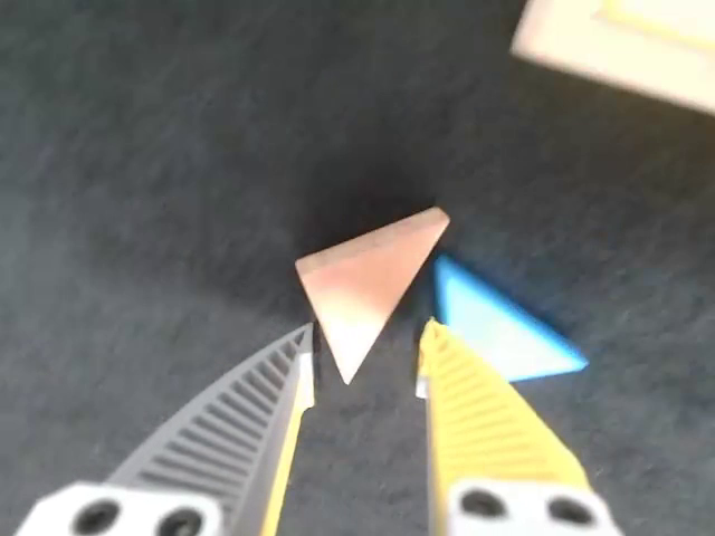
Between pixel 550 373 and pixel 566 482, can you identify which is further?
pixel 550 373

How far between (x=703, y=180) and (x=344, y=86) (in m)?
0.082

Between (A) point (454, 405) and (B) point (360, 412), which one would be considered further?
(B) point (360, 412)

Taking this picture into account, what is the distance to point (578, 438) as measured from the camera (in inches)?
5.72

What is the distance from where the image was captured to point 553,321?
12.7 centimetres

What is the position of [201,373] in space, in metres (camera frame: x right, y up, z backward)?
(-0.036, -0.028, -0.128)

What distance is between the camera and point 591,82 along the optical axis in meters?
0.102

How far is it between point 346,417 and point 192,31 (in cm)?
9.8

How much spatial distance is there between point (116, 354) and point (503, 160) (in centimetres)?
10.1

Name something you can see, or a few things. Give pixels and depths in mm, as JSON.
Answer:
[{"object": "light blue triangle", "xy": [502, 331], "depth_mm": 123}, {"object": "tan triangle", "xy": [368, 280], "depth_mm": 115}, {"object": "tray", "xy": [626, 46], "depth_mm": 95}]

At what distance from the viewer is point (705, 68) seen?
98mm

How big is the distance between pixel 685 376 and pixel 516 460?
0.280ft

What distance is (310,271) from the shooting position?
112 millimetres

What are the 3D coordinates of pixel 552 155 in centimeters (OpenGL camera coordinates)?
(4.4, 2.2, -10.8)

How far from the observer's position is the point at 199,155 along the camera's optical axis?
0.344 feet

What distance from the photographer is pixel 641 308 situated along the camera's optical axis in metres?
0.127

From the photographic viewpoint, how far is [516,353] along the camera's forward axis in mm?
126

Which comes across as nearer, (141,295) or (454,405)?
(454,405)
